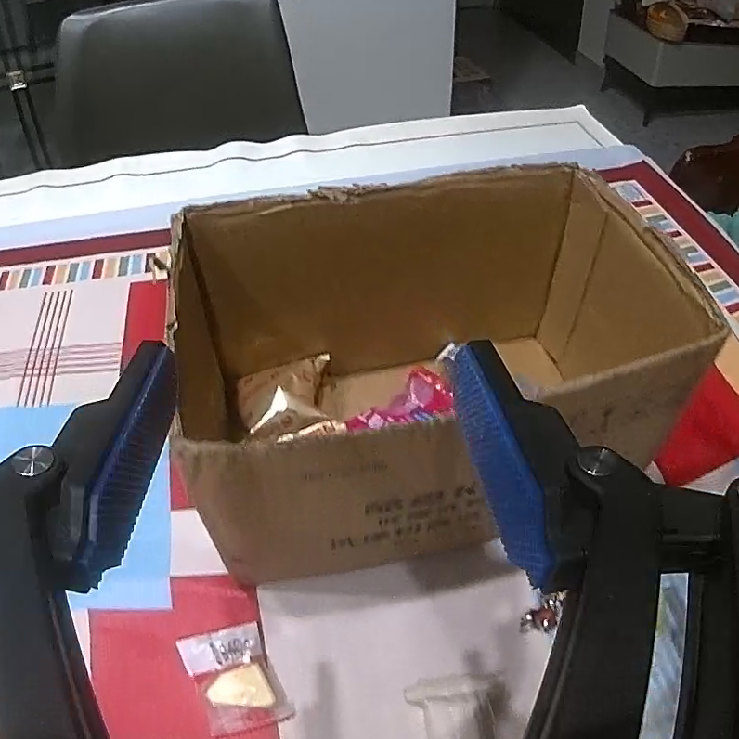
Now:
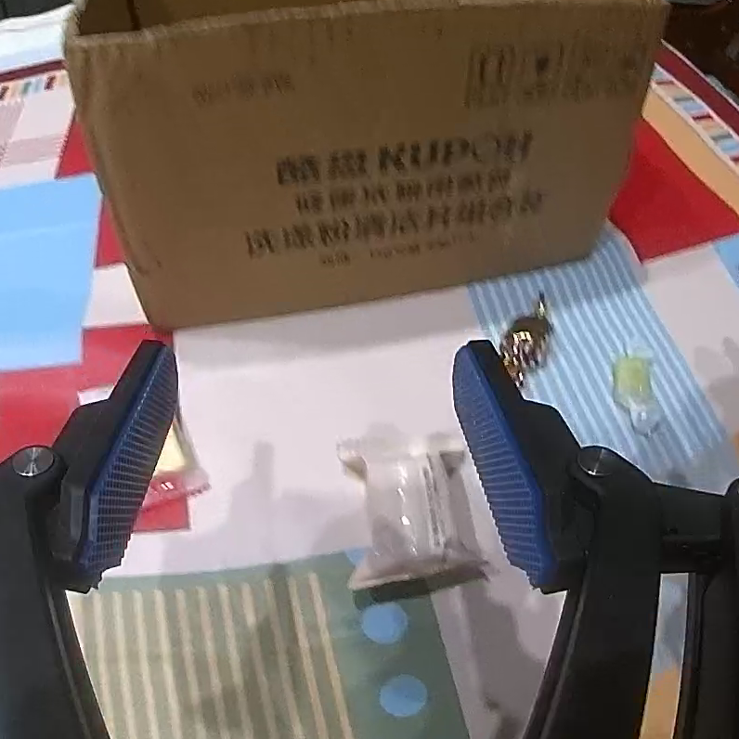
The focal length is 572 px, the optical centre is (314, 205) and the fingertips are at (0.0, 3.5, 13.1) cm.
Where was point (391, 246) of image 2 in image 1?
[456, 530]
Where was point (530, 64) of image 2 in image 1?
[598, 415]
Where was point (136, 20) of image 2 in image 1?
[211, 317]
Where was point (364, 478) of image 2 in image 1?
[424, 709]
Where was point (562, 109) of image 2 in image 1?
[620, 431]
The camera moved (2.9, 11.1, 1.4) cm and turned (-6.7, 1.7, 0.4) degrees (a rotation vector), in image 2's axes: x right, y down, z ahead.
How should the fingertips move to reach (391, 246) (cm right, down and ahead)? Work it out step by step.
Match in image 1: (456, 530)
Lens distortion: too large to triangulate
Depth by eye ≈ 24.6 cm
Right of the camera = (x - centre x) · depth / focal length = (391 - 314) · 24.6 / 572 = 3.3 cm
Down from the camera = (y - centre y) · depth / focal length = (246 - 205) · 24.6 / 572 = 1.8 cm
From the fingertips = (right, down, depth) - fingertips = (3.3, 1.8, 24.6) - (0.0, 3.5, 13.1) = (3.3, -1.7, 11.5) cm
Between the fingers? no
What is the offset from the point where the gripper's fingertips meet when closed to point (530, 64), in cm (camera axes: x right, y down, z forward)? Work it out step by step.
Match in image 1: (598, 415)
Lens distortion: too large to triangulate
Depth by eye ≈ 19.4 cm
Right of the camera ≈ 7.9 cm
Down from the camera ≈ -5.1 cm
From the fingertips = (right, down, depth) - fingertips = (7.9, -5.1, 19.4) - (0.0, 3.5, 13.1) = (7.9, -8.6, 6.3) cm
Between the fingers? no
